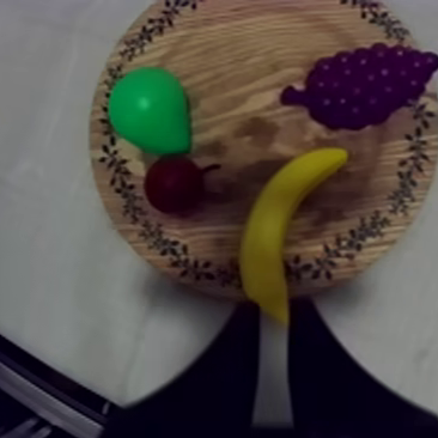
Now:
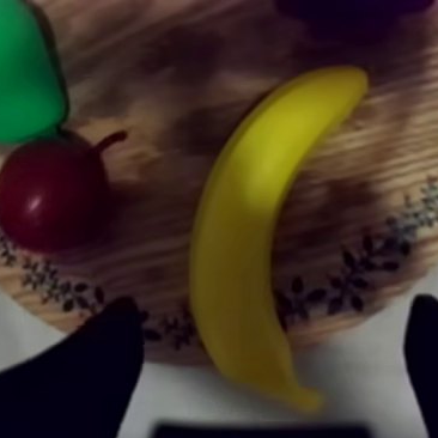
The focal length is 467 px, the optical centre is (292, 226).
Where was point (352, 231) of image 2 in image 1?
[330, 234]
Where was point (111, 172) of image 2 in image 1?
[207, 185]
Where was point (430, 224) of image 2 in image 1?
[373, 236]
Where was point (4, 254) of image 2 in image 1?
[132, 216]
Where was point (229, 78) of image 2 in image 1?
[279, 147]
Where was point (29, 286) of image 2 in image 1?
[142, 237]
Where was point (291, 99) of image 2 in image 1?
[307, 157]
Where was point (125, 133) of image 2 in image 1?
[219, 165]
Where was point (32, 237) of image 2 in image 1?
[165, 198]
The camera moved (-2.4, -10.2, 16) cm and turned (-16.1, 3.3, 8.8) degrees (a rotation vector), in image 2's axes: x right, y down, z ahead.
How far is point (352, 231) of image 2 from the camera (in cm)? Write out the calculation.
Match in image 1: (330, 234)
Lens distortion: small
With the camera's turn undone = (330, 234) rotated by (16.1, -3.3, -8.8) degrees = (294, 96)
Parallax in y = 96 - 231 = -135 px
Pixels from centre = 96 - 226 = -130 px
Depth = (focal length × move down - pixels from centre × move ahead) / parallax = (467 × (-10.2) - (-130) × 16) / (-135) = (-4763.4 - (-2080)) / (-135) = -2683.4 / (-135) = 19.9 cm
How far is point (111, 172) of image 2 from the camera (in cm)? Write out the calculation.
Match in image 1: (207, 185)
Lens distortion: too large to triangulate
Depth ≈ 19.6 cm
